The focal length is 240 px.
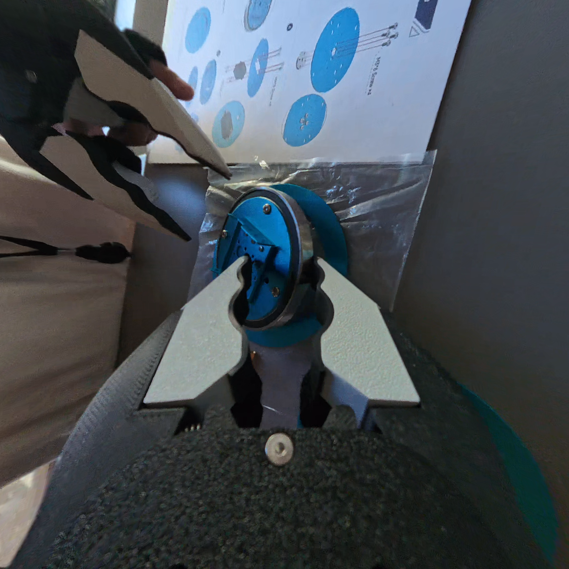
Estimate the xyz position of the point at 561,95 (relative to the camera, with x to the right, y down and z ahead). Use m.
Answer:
(0.119, -0.081, 0.103)

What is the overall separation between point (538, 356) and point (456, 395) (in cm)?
7.6

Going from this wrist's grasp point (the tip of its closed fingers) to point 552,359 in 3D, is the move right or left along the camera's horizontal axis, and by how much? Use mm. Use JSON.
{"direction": "right", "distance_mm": 114}

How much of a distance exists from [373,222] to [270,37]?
0.177 metres

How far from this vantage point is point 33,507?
137.1cm

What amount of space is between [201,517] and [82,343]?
12.47 inches

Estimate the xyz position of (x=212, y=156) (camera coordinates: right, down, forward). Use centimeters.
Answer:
(-4.8, -8.5, 15.7)

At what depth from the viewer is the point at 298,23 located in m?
0.176

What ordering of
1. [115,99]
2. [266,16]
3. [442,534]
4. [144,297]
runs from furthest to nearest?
1. [144,297]
2. [266,16]
3. [115,99]
4. [442,534]

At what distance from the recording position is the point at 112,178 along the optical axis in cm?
16.5

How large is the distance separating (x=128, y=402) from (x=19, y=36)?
205mm

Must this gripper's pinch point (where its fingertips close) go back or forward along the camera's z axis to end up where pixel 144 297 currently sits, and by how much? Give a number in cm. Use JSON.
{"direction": "forward", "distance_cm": 12.3}

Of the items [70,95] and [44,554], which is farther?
[70,95]

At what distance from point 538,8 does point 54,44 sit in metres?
0.244

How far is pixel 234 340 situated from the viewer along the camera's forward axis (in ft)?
0.263

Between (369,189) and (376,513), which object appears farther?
(369,189)

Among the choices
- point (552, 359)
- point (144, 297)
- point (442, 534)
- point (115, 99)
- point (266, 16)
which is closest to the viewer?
point (442, 534)

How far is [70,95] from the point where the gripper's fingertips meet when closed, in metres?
0.175

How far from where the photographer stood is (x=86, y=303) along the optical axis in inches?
10.73

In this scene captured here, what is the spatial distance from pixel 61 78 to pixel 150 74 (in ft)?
0.180

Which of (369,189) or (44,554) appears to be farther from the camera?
(369,189)

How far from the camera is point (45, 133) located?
15.2 centimetres

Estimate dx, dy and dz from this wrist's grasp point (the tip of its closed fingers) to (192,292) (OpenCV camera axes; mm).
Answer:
(-88, 22, 77)

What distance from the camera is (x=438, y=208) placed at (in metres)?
0.126

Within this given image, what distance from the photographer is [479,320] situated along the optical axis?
11.5cm

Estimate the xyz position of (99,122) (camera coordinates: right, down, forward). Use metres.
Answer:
(-0.138, -0.121, 0.178)

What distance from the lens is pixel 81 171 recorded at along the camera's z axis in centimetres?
15.9
